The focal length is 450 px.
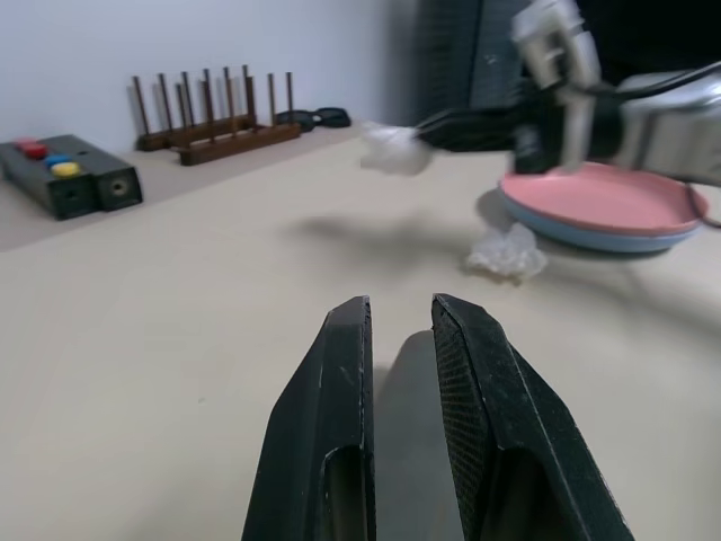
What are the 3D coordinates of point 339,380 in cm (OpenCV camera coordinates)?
(-0.3, 1.6, 6.7)

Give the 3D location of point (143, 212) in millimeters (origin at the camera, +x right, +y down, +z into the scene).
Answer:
(-225, -65, 456)

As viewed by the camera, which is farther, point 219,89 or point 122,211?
point 219,89

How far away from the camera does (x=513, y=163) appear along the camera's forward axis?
317 millimetres

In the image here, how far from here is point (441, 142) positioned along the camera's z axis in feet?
1.08

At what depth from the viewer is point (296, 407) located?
0.212 ft

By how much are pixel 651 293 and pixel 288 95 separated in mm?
692

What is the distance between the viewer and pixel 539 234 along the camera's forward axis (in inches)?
16.60

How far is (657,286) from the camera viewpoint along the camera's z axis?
35.2 centimetres

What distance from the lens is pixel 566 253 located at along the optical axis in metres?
0.40

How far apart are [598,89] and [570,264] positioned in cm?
15.0

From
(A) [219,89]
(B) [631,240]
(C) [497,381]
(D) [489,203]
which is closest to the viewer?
(C) [497,381]

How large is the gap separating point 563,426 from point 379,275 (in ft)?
0.96

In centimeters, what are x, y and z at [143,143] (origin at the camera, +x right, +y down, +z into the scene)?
(-31.7, -19.1, 64.0)

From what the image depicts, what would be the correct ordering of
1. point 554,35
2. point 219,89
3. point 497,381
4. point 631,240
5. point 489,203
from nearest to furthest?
point 497,381, point 554,35, point 631,240, point 489,203, point 219,89

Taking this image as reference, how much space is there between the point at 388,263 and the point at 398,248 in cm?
2.8

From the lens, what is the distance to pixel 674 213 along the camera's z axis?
0.45 meters

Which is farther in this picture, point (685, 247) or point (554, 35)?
point (685, 247)

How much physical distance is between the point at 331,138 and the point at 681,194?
0.50m

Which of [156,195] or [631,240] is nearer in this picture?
[631,240]

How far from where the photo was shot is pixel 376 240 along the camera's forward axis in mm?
404

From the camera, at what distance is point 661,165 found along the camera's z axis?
0.958 ft
